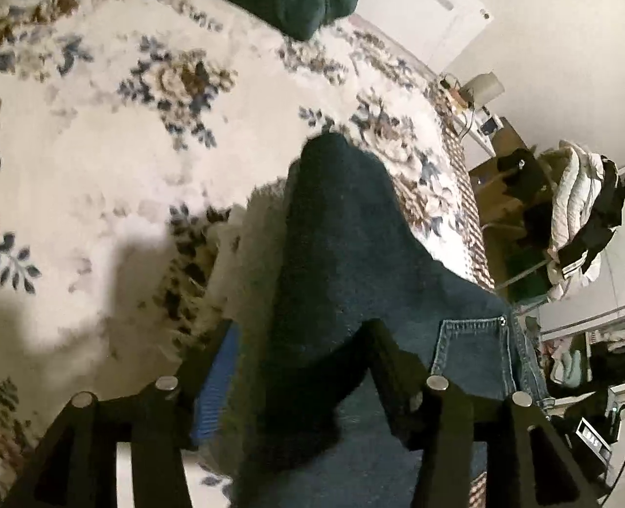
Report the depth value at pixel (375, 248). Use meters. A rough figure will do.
0.17m.
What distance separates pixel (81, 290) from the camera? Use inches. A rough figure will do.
9in.
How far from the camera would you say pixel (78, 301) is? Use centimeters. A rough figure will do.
23cm.
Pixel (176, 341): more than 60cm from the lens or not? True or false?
False.
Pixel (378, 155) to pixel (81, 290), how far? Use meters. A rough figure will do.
0.58m.
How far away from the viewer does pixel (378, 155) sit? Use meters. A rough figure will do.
0.60m.
